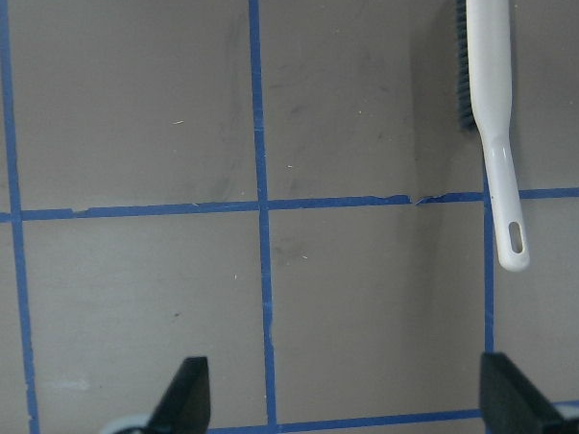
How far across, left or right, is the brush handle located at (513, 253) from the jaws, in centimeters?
right 16.1 cm
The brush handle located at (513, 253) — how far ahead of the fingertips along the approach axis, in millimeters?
approximately 224 mm
